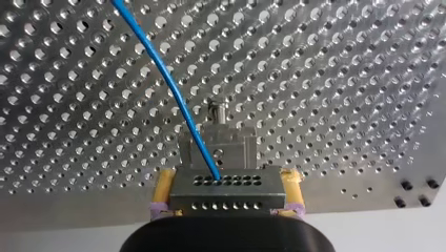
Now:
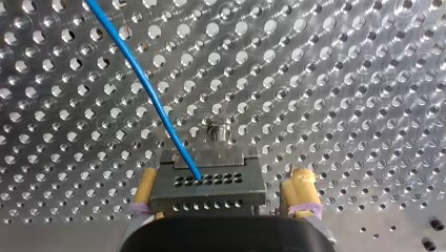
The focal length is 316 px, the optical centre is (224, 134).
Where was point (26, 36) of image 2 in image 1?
[44, 27]
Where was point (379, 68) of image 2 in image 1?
[358, 52]
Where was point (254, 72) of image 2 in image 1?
[249, 57]
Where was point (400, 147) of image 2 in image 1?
[376, 120]
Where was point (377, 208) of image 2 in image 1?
[355, 172]
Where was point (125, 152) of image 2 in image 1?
[135, 129]
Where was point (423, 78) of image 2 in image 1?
[396, 60]
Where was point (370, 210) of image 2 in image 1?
[350, 174]
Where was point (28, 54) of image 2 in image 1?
[46, 42]
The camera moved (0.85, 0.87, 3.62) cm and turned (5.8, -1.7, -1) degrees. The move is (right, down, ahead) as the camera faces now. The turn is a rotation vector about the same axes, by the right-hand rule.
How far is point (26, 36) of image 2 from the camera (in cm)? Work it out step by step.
In image 1: (44, 27)
Lens distortion: small
With the camera's turn undone = (44, 27) rotated by (-5.8, 1.7, 1) degrees = (63, 60)
Shift in x = 63 − 26 = 37 px
Pixels from centre = 63 − 224 = -161 px
Depth = (focal length × move right − pixels from centre × move ahead) / shift = (316 × 0.85 − (-161) × 3.62) / 37 = (268.6 − (-582.82)) / 37 = 851.42 / 37 = 23.0 cm
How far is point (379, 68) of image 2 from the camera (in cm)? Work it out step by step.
In image 1: (358, 52)
Lens distortion: small
With the camera's turn undone = (358, 52) rotated by (-5.8, 1.7, 1) degrees = (367, 87)
Shift in y = 87 − 68 = 19 px
Pixels from centre = 87 − 134 = -47 px
Depth = (focal length × move down − pixels from centre × move ahead) / shift = (316 × 0.87 − (-47) × 3.62) / 19 = (274.92 − (-170.14)) / 19 = 445.06 / 19 = 23.4 cm
